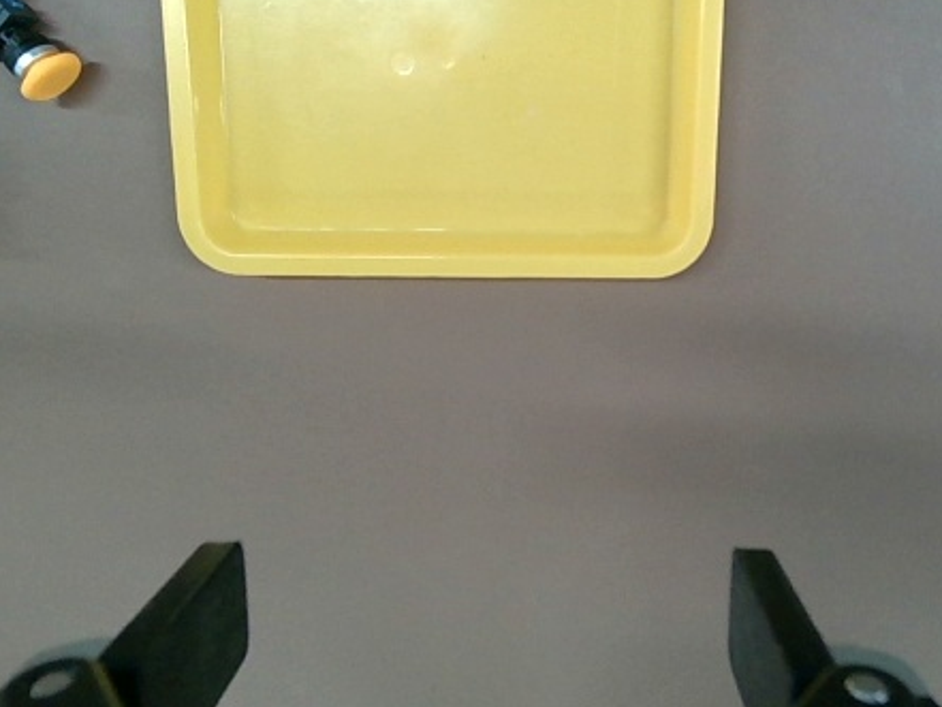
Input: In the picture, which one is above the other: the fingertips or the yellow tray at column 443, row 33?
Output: the yellow tray at column 443, row 33
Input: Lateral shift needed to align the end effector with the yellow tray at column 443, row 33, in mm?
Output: left: 52
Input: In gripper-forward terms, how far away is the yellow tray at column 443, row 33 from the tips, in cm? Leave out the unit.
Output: 37.1
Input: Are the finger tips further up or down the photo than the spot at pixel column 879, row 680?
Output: up
